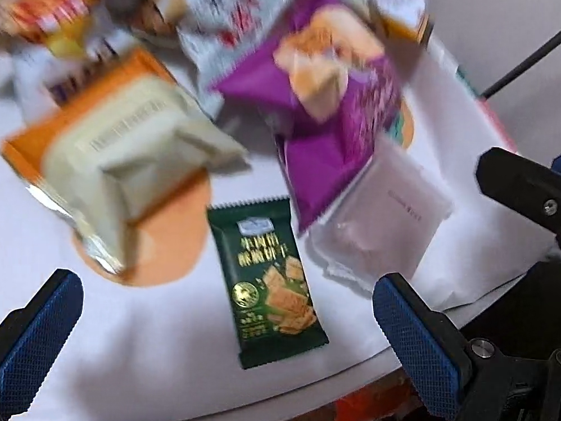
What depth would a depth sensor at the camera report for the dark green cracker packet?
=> ~18.4 cm
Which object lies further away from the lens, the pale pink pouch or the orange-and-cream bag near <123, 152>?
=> The pale pink pouch
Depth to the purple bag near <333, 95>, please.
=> ~16.6 cm
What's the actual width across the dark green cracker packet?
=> ~4.5 cm
